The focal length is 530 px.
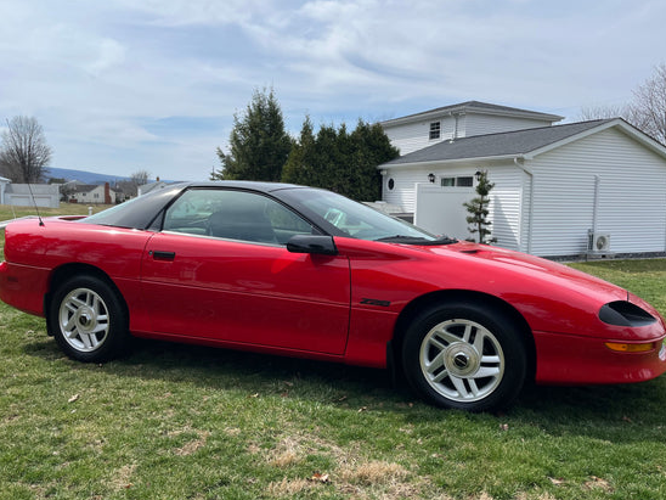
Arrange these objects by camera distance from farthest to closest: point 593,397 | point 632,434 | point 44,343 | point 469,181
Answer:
point 469,181 → point 44,343 → point 593,397 → point 632,434

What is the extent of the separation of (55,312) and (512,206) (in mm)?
13206

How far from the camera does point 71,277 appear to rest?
4.05 meters

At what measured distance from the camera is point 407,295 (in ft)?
10.6

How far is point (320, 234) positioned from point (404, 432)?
4.47 feet

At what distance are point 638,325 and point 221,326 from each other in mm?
2595

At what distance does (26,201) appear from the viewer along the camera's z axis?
2221 inches

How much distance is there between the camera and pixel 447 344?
3246 mm

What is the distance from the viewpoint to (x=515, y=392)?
313 cm

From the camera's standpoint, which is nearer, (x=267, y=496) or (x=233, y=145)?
(x=267, y=496)

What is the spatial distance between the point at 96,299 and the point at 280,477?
224cm

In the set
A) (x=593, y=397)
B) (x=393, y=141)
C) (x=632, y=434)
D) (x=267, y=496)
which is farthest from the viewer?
(x=393, y=141)

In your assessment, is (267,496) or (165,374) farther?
(165,374)

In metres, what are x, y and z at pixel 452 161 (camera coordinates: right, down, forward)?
(3.78, -2.80, 16.84)

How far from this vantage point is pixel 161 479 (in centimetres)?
243

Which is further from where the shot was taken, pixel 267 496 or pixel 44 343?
pixel 44 343

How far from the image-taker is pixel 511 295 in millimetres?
3130

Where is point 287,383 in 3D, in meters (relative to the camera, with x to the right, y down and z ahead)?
(-0.32, 0.93, 3.71)

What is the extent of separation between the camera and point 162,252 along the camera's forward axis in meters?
3.77

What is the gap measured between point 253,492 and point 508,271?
1.92m

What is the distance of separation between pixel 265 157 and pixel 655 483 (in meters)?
26.4

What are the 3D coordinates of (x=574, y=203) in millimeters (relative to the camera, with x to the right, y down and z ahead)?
(6951, -1334, 15442)

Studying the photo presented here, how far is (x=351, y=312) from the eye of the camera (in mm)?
3330
